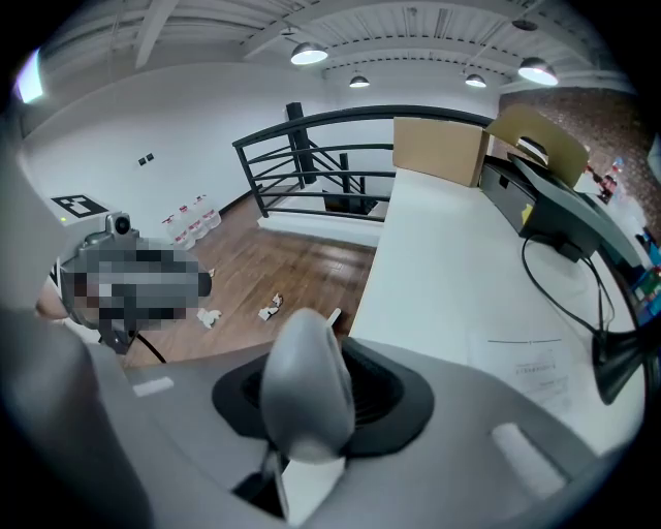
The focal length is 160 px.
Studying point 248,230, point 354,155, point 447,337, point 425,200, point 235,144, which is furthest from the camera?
point 354,155

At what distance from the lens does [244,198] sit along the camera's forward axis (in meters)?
2.77

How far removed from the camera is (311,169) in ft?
7.23

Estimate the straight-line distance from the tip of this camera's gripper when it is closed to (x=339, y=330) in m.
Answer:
0.82

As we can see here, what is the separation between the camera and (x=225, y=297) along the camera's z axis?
113.3 centimetres

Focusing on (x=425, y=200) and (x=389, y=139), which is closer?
(x=425, y=200)

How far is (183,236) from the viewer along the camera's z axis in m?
1.71

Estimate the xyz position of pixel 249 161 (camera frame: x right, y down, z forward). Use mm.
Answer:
(-764, -967, 1289)

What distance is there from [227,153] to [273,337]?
3.00m

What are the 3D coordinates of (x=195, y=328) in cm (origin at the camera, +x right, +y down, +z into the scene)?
(-103.0, 53.2, 94.9)

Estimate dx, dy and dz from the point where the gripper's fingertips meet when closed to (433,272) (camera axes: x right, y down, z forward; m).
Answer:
(0.120, -0.040, 0.041)

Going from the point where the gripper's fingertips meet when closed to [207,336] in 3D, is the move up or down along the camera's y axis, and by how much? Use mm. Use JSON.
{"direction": "down", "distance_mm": 498}

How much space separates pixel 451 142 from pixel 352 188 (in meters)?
4.61

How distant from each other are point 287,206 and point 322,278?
4.043 feet

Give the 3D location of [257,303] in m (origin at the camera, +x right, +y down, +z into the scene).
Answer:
(-0.504, 0.312, 1.054)

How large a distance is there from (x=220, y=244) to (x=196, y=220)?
726mm

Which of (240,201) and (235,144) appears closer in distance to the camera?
(235,144)

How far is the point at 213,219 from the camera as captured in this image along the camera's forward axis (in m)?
2.07

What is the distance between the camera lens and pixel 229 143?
207.8 cm

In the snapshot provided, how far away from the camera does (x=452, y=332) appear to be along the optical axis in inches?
4.04

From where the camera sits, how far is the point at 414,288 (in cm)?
13.9

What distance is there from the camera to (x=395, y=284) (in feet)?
0.49

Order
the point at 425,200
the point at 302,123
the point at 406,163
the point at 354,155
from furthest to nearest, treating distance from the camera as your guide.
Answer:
the point at 354,155, the point at 302,123, the point at 406,163, the point at 425,200

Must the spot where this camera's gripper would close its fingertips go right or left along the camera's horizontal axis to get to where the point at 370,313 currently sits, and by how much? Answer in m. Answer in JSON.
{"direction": "right", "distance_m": 0.045}

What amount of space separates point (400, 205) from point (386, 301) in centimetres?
18.9

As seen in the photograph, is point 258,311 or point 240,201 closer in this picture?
point 258,311

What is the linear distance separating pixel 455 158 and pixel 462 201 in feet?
0.40
